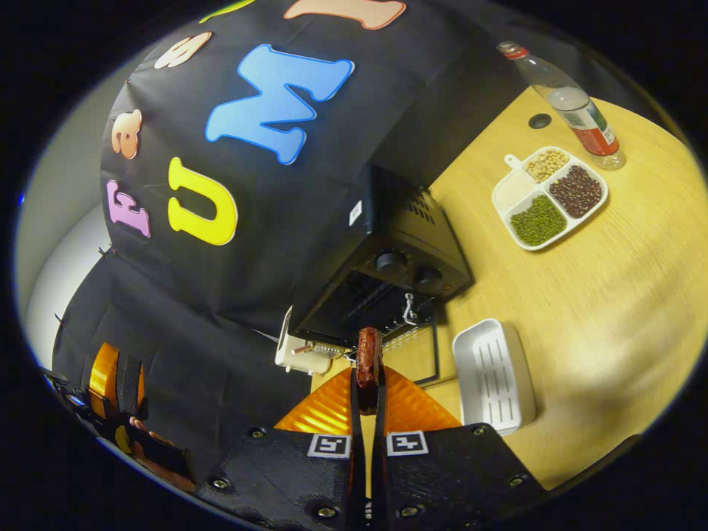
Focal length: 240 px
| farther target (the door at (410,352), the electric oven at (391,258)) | the door |
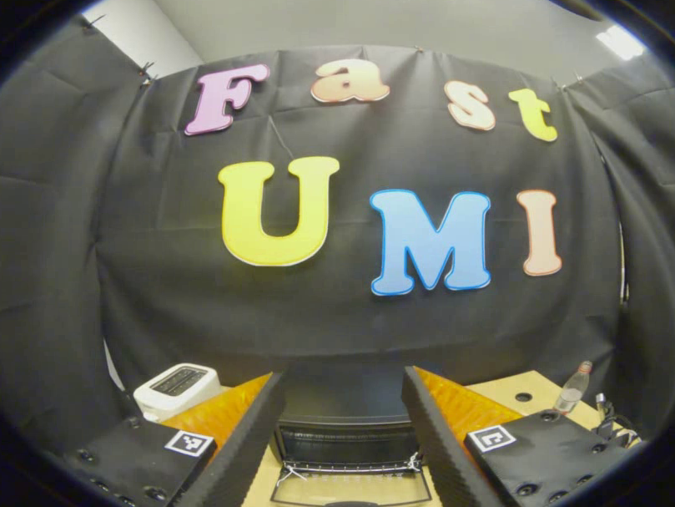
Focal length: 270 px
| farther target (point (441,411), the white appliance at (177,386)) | the white appliance at (177,386) |
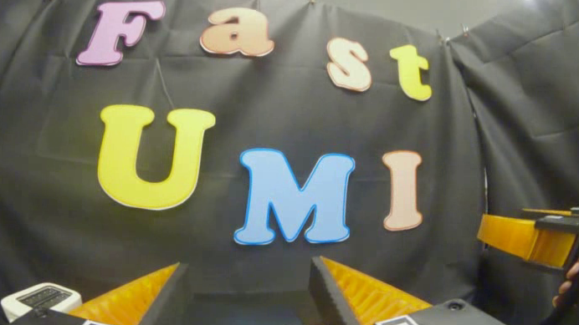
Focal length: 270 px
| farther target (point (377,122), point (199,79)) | point (377,122) |
